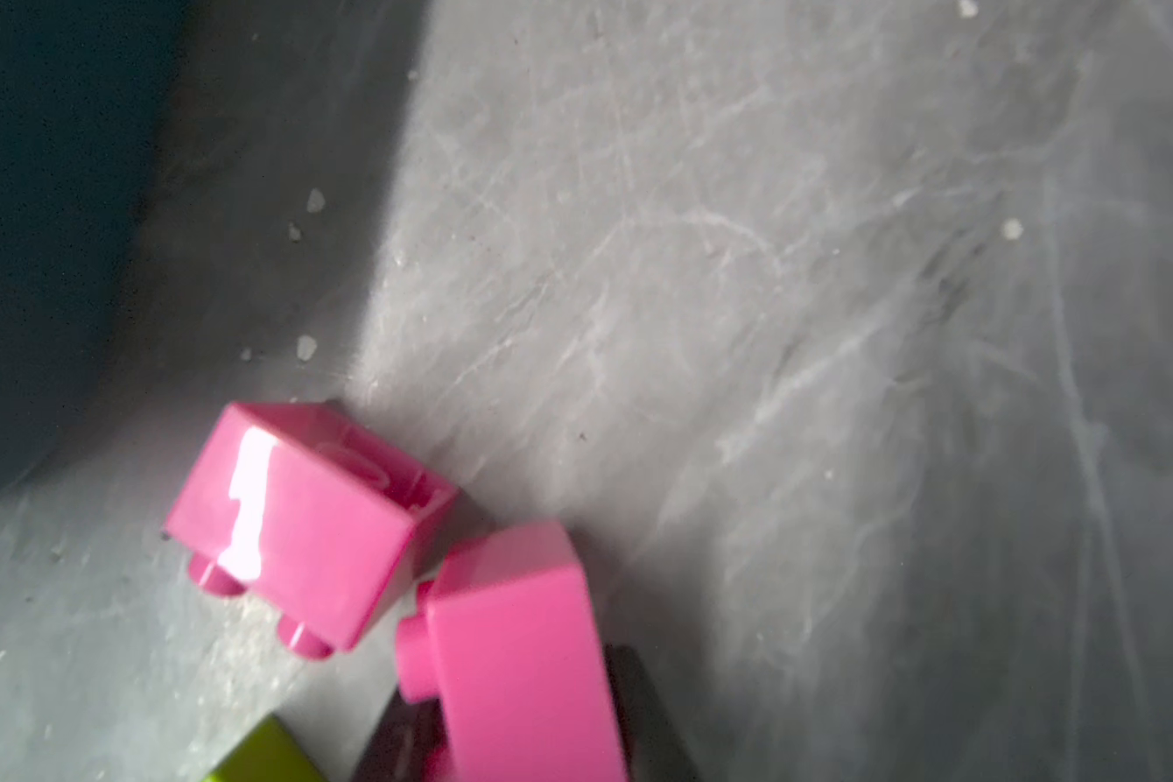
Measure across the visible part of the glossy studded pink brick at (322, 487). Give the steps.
Real size ≈ 3.3 cm
Edge pixels: (258, 595), (359, 426)
Size in pixels = √((359 − 258)² + (595 − 426)²) = 197 px
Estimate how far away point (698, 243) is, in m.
0.11
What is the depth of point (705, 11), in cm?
11.4
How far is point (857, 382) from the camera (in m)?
0.11
